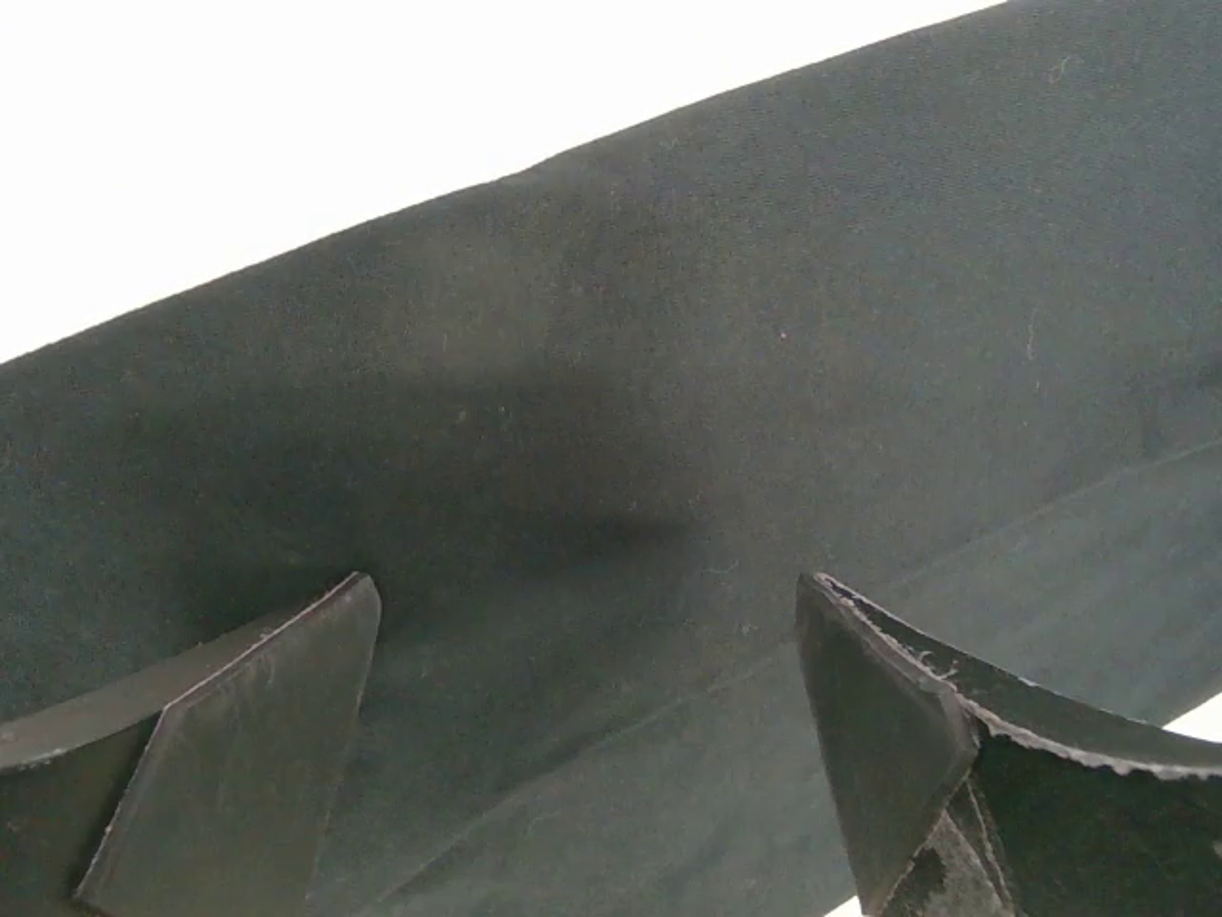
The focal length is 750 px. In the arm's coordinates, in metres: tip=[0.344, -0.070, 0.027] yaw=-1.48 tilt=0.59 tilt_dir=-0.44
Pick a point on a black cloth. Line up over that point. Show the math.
Black cloth: pixel (867, 319)
Going straight down, the gripper lands at: (559, 549)
Offset right in the picture ≈ 0.075 m
Offset up in the picture ≈ 0.046 m
Picture right, in the arm's axes = (cos(yaw), sin(yaw)) = (cos(-1.48), sin(-1.48)) = (0.091, -0.996)
Picture up, in the arm's axes = (-sin(yaw), cos(yaw)) = (0.996, 0.091)
Move = offset right × picture right + offset up × picture up = 0.075 × (0.091, -0.996) + 0.046 × (0.996, 0.091) = (0.053, -0.071) m
New position = tip + move = (0.344, -0.070) + (0.053, -0.071) = (0.397, -0.141) m
Length of the move = √(0.053² + (-0.071)²) = 0.089 m
Lined up already (within 0.02 m)? 0.089 ≥ 0.02, so no
